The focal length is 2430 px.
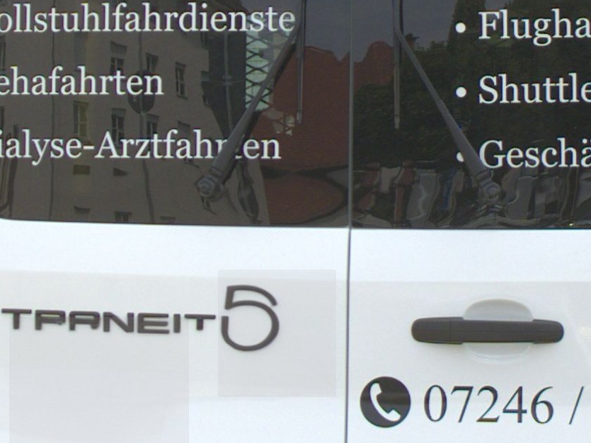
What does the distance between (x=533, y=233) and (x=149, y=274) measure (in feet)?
2.02

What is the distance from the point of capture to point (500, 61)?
148 inches

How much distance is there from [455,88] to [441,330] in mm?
376

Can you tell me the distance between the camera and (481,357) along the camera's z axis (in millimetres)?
3728

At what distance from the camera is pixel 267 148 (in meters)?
3.84

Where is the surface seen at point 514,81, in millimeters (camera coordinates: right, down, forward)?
(343, -218, 3813)

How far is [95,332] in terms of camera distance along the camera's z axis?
12.8 ft

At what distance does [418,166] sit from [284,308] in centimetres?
31

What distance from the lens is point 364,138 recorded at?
377 cm

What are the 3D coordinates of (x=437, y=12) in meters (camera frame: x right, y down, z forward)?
(0.22, -0.33, 3.80)

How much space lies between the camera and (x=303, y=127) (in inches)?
151

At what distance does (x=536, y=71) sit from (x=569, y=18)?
126 millimetres

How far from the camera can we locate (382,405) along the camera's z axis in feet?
12.6

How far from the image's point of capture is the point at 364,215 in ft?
12.4

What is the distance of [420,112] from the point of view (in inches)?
151

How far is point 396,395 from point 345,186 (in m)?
0.33

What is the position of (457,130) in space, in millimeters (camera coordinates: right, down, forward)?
(255, -142, 3822)

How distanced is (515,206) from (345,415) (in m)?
0.42
